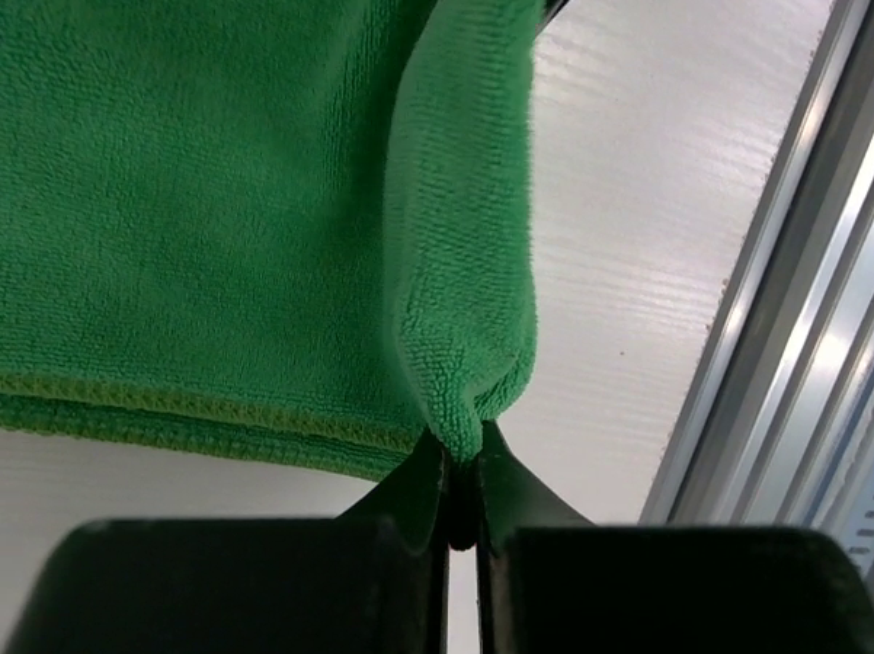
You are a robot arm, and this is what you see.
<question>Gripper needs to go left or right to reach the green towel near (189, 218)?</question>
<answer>Pretty sure it's left.</answer>
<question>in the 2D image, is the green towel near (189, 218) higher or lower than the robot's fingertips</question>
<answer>The green towel near (189, 218) is higher in the 2D image.</answer>
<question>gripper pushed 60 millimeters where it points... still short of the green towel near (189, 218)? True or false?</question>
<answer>false</answer>
